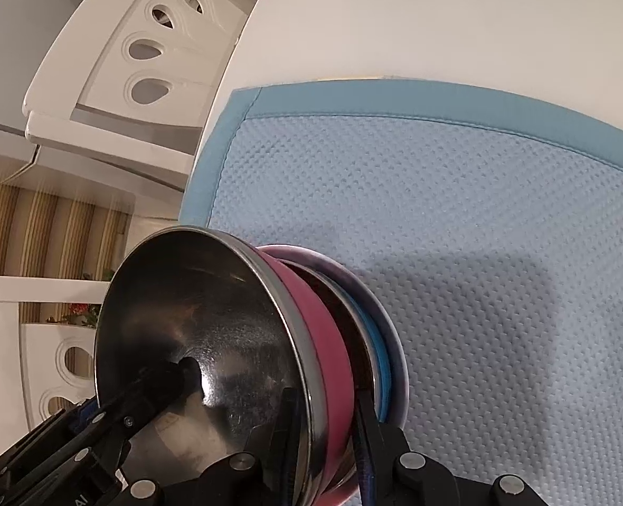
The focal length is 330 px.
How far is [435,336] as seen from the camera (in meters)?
0.18

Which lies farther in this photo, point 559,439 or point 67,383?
point 67,383

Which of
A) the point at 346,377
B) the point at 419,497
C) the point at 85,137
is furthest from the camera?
the point at 85,137

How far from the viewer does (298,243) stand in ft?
0.74

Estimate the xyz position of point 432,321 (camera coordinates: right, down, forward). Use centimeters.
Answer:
(7.3, 4.0, 18.3)

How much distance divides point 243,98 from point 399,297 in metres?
0.22

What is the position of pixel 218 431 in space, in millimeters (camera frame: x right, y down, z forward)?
(-48, 88, 138)

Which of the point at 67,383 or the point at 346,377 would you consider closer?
the point at 346,377

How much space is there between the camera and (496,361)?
0.16m

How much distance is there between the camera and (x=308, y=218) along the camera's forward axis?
226 mm

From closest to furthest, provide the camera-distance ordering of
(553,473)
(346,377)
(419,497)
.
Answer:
(419,497) → (346,377) → (553,473)

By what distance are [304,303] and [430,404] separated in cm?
12.7

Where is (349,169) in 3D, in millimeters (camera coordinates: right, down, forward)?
(26, -59, 222)

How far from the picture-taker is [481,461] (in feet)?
0.50

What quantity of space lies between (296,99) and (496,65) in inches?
6.65

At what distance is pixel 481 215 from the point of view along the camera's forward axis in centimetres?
18.3

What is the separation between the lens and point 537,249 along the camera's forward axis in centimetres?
16.6

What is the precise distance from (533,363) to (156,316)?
0.700 ft

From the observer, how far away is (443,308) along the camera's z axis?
18.2 centimetres

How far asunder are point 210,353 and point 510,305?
0.564 feet

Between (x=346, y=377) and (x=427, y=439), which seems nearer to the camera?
(x=346, y=377)

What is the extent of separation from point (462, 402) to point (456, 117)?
191 millimetres

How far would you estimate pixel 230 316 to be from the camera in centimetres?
14.5
